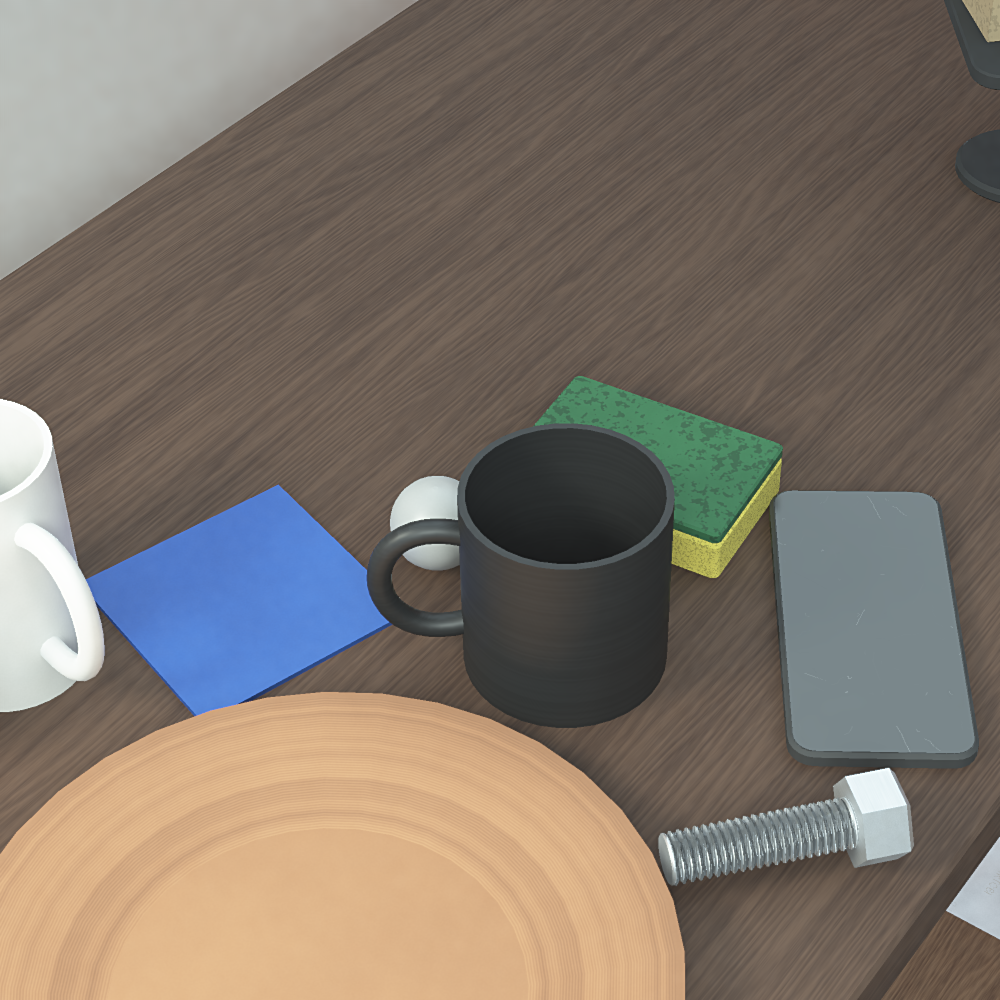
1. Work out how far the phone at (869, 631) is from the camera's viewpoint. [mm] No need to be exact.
~887 mm
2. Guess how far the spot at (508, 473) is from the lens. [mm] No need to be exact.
~869 mm
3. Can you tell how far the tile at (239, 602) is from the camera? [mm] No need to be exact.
~914 mm
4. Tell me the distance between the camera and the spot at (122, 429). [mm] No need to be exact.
~1001 mm
